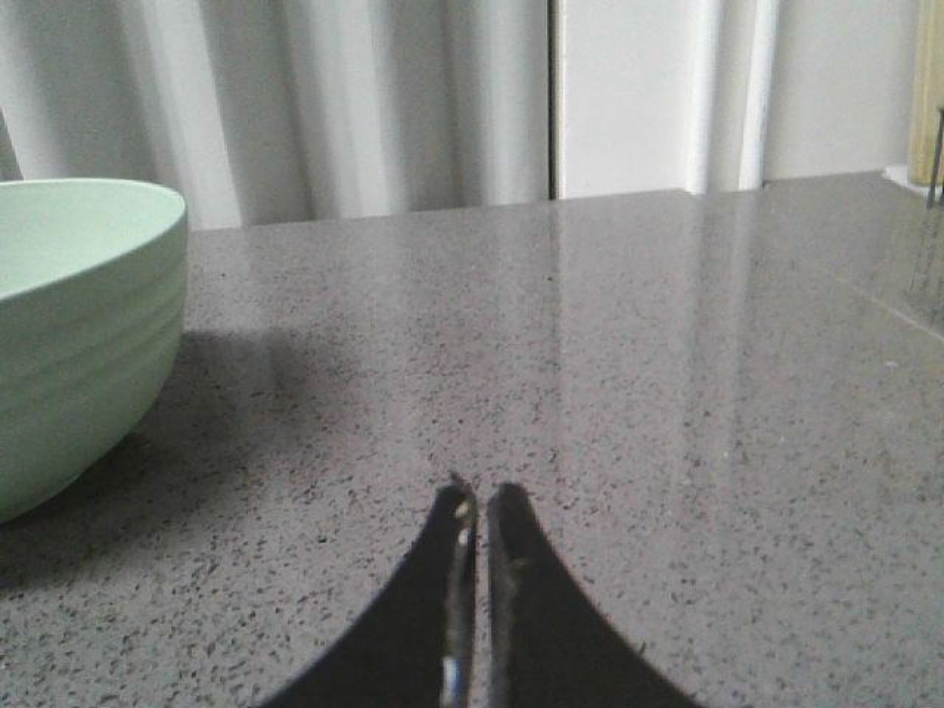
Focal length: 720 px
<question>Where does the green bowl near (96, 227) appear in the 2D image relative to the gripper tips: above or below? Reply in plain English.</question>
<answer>The green bowl near (96, 227) appears above the gripper tips in the 2D image.</answer>
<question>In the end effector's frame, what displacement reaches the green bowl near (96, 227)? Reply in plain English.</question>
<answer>The three-part move needed to put the fingertips on the green bowl is 17.5 cm to the left, 0.0 cm up and 24.0 cm forward.</answer>
